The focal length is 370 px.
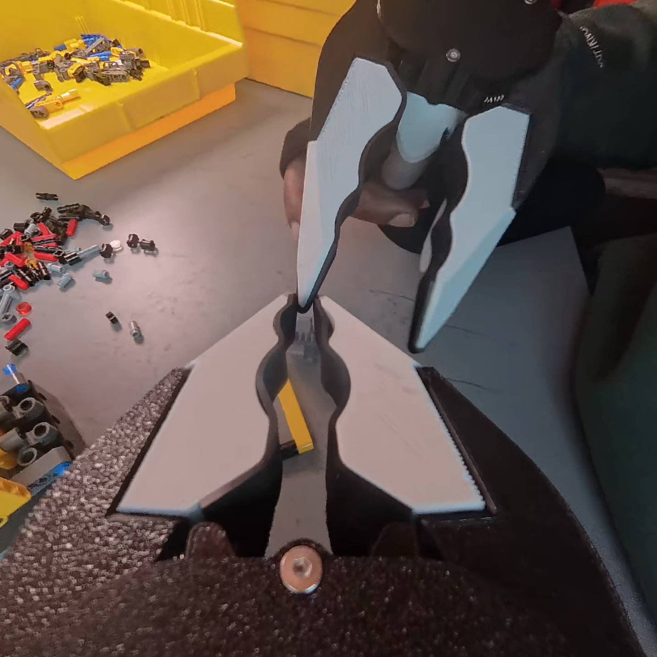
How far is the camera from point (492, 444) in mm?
77

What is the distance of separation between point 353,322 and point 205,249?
0.187 metres

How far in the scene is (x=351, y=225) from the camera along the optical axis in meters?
0.285

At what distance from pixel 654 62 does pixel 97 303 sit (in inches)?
14.99

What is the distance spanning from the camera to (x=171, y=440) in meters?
0.074

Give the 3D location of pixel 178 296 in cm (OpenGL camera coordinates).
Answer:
(-10.1, 2.1, -24.0)

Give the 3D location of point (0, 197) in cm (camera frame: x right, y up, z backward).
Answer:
(-27.1, 10.7, -29.1)

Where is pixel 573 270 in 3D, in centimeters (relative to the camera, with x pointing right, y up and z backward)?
(16.7, 3.9, -26.3)

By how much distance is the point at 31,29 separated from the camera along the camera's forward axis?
0.420 metres

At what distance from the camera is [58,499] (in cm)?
6.2

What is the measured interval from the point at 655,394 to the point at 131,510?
0.205 metres

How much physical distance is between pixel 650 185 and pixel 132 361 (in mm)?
419

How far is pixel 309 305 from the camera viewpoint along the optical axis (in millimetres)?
140

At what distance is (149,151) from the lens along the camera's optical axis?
335 millimetres

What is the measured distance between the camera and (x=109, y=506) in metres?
0.061

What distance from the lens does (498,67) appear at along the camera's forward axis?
0.148 m

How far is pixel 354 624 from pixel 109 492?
47 mm

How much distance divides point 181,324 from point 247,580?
200 mm
